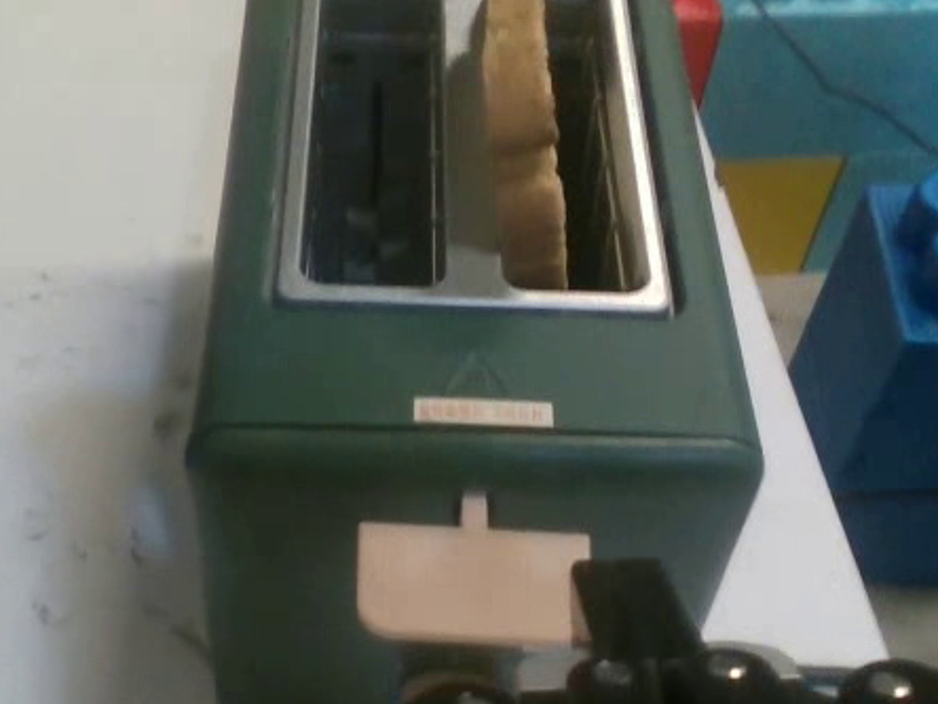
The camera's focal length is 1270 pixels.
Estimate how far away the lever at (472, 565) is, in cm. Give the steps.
Actual size ≈ 3.4 cm
Endpoints: (469, 646), (476, 496)
Size in the image = √((476 − 469)² + (646 − 496)²) = 150 px
Depth = focal length × actual size ÷ size in the image = 1270 × 3.4 ÷ 150 = 28.8 cm
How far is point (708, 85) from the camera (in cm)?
109.2
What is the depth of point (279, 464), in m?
0.273
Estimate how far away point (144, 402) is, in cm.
47.3
